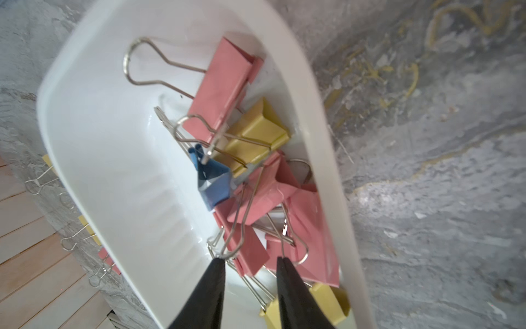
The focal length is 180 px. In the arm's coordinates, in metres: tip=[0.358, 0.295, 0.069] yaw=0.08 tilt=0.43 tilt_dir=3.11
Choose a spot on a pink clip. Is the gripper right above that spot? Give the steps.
Pink clip: pixel (270, 185)
Where the gripper would land: (279, 213)
Offset right in the picture ≈ -0.002 m
Offset up in the picture ≈ 0.029 m
Picture right, in the arm's axes = (cos(yaw), sin(yaw)) = (cos(0.08), sin(0.08)) = (0.997, 0.080)
Picture up, in the arm's axes = (-sin(yaw), cos(yaw)) = (-0.080, 0.997)
Move = offset right × picture right + offset up × picture up = -0.002 × (0.997, 0.080) + 0.029 × (-0.080, 0.997) = (-0.004, 0.029) m
New position = tip + move = (0.358, 0.295) + (-0.004, 0.029) = (0.354, 0.324) m
Distance to move = √((-0.004)² + 0.029²) = 0.029 m
Lined up (within 0.02 m)? 0.029 ≥ 0.02, so no
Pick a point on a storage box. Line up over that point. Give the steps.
Storage box: pixel (100, 128)
Where the gripper would land: (279, 213)
Offset right in the picture ≈ -0.112 m
Offset up in the picture ≈ 0.055 m
Picture right, in the arm's axes = (cos(yaw), sin(yaw)) = (cos(0.08), sin(0.08)) = (0.997, 0.080)
Picture up, in the arm's axes = (-sin(yaw), cos(yaw)) = (-0.080, 0.997)
Move = offset right × picture right + offset up × picture up = -0.112 × (0.997, 0.080) + 0.055 × (-0.080, 0.997) = (-0.116, 0.046) m
New position = tip + move = (0.358, 0.295) + (-0.116, 0.046) = (0.242, 0.341) m
Distance to move = √((-0.116)² + 0.046²) = 0.125 m
Lined up already (within 0.02 m)? 0.125 ≥ 0.02, so no
